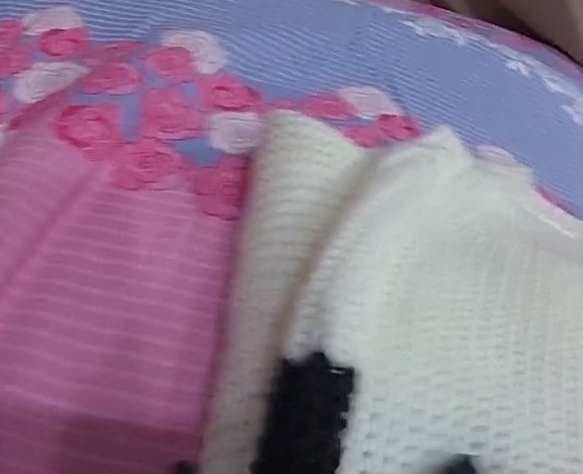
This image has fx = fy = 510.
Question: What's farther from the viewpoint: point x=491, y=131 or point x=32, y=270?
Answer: Point x=491, y=131

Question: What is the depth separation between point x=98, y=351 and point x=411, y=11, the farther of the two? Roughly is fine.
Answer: 25 cm

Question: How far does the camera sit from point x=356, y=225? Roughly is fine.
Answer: 16 cm

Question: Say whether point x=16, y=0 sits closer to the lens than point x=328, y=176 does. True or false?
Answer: False

